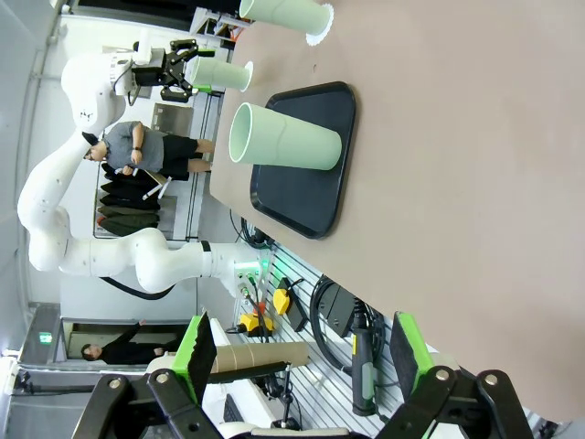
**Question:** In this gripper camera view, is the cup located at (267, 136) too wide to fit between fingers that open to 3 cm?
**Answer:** Yes.

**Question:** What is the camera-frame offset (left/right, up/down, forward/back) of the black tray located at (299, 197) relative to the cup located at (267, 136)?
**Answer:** 5 cm right, then 6 cm down, then 18 cm forward.

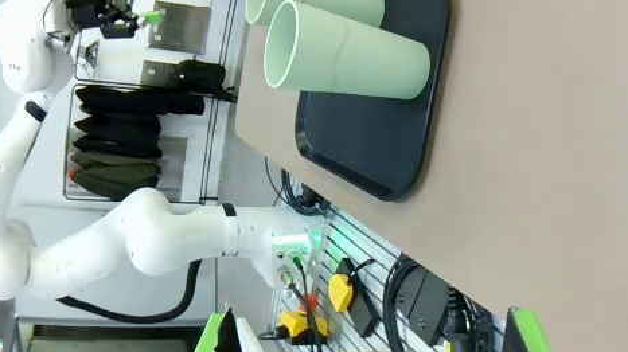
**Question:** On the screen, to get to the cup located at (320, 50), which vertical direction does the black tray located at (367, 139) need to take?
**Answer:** Up.

